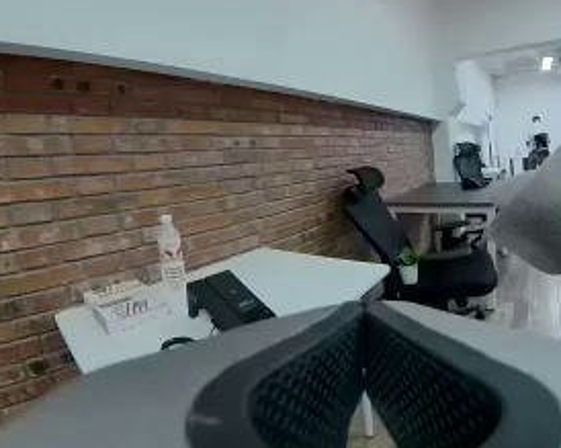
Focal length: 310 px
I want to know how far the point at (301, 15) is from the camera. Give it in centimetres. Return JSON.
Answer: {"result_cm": 123.9}
